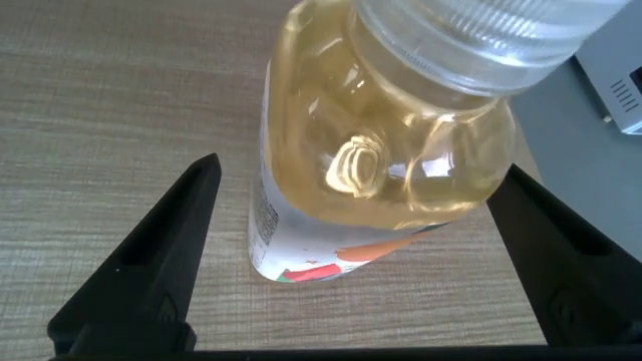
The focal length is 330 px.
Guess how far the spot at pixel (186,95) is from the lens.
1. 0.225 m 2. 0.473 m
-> 1
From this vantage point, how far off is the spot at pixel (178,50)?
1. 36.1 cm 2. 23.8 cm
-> 2
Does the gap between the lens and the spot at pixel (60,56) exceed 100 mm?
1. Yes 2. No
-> 1
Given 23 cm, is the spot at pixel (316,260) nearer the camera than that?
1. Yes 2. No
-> 1
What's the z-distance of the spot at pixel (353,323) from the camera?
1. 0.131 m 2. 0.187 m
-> 2
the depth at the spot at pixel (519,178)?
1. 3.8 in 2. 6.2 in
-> 1
